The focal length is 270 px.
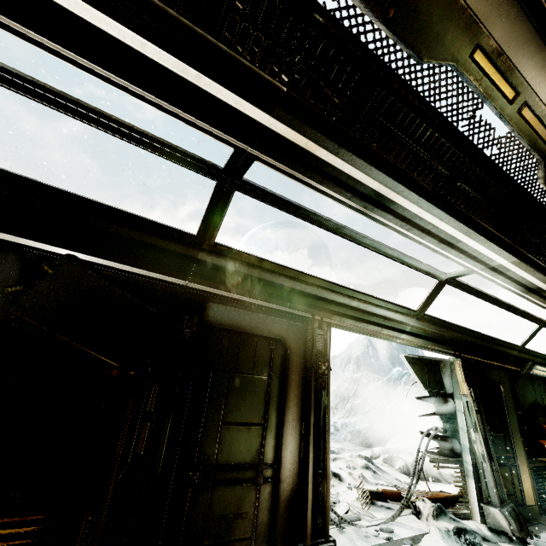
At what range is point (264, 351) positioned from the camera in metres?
3.32

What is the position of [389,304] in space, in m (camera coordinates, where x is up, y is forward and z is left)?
(-0.48, 4.11, -1.75)

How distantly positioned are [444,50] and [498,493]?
255 inches

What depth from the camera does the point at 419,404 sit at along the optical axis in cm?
1784

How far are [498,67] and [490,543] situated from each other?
6.05m

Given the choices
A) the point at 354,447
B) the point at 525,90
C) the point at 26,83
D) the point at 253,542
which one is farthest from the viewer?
the point at 354,447

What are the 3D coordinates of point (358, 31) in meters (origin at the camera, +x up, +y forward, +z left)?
(1.60, 1.81, -0.57)

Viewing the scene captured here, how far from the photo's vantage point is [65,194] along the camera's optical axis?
2.30 m

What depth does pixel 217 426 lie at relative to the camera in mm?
2814

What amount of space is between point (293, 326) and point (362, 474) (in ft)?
18.7

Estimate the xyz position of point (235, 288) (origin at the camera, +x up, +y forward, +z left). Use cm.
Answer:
(-18, 320, 44)

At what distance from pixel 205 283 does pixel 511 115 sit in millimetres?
3223

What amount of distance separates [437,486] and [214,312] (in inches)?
357

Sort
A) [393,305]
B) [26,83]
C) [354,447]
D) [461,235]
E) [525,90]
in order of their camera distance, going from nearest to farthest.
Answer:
[26,83]
[525,90]
[461,235]
[393,305]
[354,447]

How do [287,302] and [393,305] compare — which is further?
[393,305]

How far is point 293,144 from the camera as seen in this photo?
2.18 metres

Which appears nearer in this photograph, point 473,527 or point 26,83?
point 26,83

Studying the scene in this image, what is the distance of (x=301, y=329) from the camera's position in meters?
3.66

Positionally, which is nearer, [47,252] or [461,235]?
[47,252]

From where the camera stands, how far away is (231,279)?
3131 mm

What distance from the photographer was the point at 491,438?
17.1 ft

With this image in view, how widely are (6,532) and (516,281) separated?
20.3 ft

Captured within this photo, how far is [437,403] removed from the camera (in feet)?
17.9
